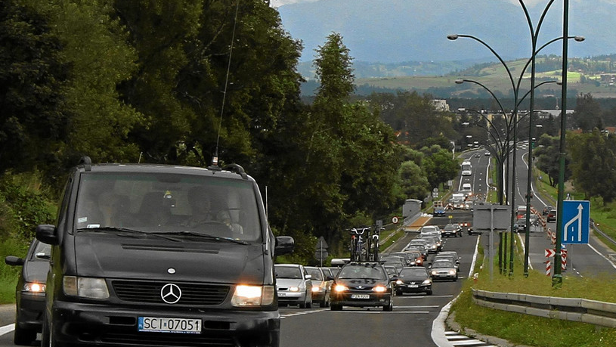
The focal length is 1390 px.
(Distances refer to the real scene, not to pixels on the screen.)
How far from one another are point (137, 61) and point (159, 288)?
46.7m

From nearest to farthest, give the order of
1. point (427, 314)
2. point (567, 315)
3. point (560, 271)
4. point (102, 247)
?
1. point (102, 247)
2. point (567, 315)
3. point (560, 271)
4. point (427, 314)

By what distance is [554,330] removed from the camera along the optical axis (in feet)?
68.4

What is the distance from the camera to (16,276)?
125ft

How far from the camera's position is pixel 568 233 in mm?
31625

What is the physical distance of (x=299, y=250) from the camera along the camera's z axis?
76.2m

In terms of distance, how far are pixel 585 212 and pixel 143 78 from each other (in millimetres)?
30638

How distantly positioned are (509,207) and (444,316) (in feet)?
21.6

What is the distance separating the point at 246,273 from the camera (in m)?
12.0

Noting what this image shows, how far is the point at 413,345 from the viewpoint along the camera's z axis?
73.1 ft

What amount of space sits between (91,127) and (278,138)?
2116 cm

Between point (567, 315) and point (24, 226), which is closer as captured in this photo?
point (567, 315)

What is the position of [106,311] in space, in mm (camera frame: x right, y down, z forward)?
(-1688, 1151, 11632)

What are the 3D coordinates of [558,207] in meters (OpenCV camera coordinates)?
(5.46, 0.74, 30.18)

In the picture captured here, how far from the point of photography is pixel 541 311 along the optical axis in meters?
21.9

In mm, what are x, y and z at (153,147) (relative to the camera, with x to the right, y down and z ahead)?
(-6841, -1135, 61313)

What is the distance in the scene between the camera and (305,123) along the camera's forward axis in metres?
73.3

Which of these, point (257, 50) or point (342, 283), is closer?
point (342, 283)

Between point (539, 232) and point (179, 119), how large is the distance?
1596 centimetres

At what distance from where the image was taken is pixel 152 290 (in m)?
11.7

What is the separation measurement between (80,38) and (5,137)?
450 centimetres

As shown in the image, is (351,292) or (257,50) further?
(257,50)

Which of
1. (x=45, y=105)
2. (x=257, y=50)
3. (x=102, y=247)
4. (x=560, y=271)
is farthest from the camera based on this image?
(x=257, y=50)
